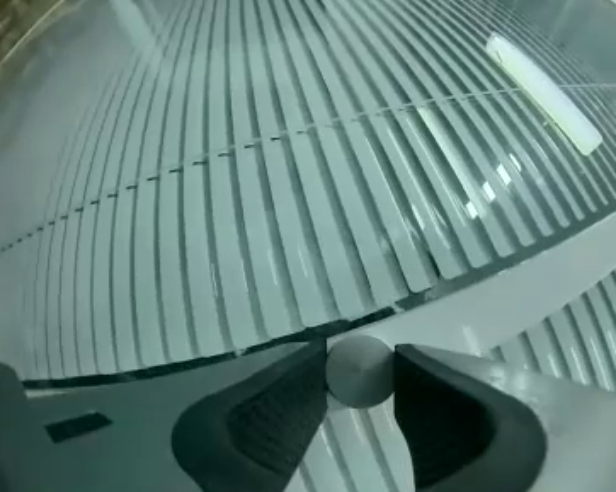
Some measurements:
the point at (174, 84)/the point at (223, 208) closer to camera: the point at (223, 208)
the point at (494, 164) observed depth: 16.3cm
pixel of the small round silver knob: (356, 375)
